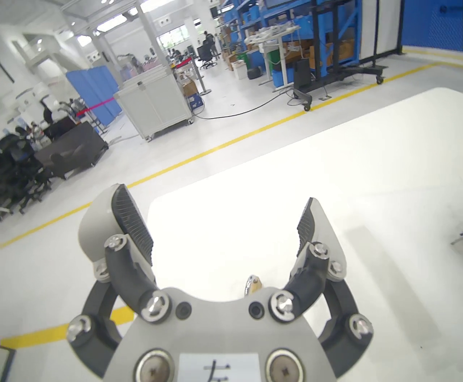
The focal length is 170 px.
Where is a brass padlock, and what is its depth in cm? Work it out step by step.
Position in the image: (253, 283)
Edge pixels: (244, 289), (259, 279)
Span in the image = √((259 − 244)² + (289 − 279)²) = 18 px
Physical span ≈ 2.7 cm
Depth = focal length × physical span / span in the image = 170 × 2.7 / 18 = 25.5 cm
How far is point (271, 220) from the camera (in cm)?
35.5
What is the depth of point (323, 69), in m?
2.275
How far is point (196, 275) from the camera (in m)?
0.325
